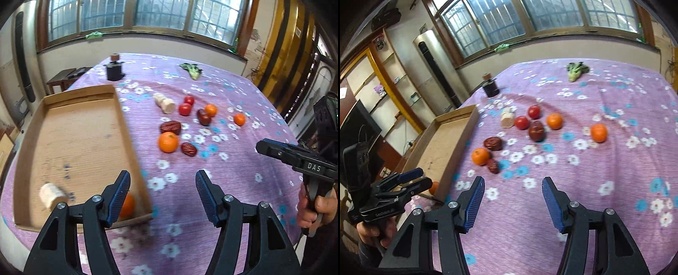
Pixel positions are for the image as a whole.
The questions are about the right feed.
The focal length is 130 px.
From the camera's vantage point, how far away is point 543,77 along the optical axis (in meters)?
0.449

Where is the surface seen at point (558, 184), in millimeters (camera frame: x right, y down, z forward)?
(68, 57, 179)

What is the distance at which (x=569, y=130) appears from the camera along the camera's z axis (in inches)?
9.24

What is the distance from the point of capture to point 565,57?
38.81 inches

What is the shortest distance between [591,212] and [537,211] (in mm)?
109

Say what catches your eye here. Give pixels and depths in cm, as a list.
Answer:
- purple floral cloth (593, 169): 16.9 cm

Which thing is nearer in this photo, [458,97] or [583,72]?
[583,72]

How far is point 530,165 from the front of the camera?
218 millimetres

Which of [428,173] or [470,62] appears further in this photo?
[470,62]

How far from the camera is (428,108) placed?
172.3 cm

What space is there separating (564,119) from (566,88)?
0.153 meters

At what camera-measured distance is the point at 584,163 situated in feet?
0.598

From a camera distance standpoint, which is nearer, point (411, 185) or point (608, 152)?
point (411, 185)

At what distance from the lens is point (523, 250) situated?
0.130m

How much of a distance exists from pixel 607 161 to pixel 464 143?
0.312 m

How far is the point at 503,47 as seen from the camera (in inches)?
45.78

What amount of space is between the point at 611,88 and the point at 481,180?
1.326ft

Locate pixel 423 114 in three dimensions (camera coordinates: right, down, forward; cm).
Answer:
(-147.1, -52.3, 173.0)
